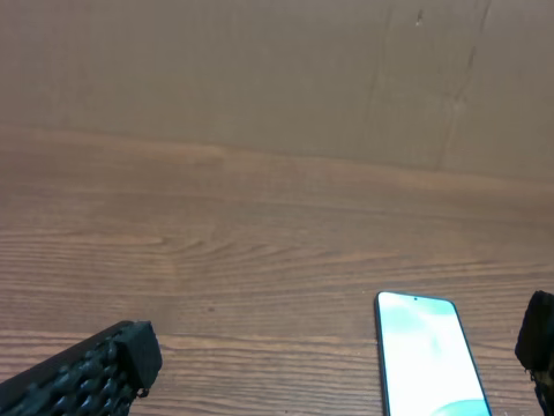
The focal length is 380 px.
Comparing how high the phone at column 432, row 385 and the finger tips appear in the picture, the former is lower.
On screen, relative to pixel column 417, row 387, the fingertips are higher.
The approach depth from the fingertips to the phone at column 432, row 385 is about 0.119 m.
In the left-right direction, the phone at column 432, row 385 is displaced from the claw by 0.078 m to the right.
